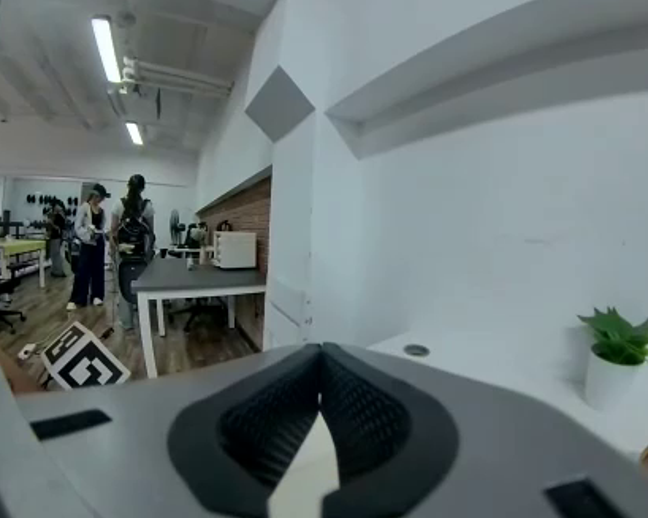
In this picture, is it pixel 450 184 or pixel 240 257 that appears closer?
pixel 450 184

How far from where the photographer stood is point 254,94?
0.820m

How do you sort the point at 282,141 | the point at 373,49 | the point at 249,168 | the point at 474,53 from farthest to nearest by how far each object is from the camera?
the point at 249,168 > the point at 282,141 > the point at 373,49 > the point at 474,53

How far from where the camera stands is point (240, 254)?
1.611 meters

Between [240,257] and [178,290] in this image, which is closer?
[178,290]

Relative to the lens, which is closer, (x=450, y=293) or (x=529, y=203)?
(x=529, y=203)

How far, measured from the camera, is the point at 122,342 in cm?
171.0

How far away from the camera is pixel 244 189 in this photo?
2066 millimetres

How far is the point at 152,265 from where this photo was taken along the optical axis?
159.0 cm

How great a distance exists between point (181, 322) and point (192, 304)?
38.4 cm

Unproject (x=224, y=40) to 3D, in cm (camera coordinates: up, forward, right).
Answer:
(221.8, 175.2, -103.9)

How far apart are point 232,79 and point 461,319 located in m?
3.200

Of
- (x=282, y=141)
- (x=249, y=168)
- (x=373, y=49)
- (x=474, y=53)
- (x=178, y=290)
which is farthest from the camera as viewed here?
(x=249, y=168)

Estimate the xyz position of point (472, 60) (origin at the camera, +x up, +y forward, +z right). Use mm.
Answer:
(464, 405, 366)

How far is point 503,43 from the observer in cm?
32.2

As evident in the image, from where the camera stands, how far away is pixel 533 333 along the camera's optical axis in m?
0.414

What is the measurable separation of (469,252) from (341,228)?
42.2 centimetres

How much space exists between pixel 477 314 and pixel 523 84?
545mm

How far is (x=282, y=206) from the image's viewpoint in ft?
3.100

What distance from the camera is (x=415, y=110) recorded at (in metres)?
0.602

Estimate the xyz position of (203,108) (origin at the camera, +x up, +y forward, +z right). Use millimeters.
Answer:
(2266, 2991, -1863)

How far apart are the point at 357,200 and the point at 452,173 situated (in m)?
0.363

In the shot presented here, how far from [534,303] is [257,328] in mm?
1710
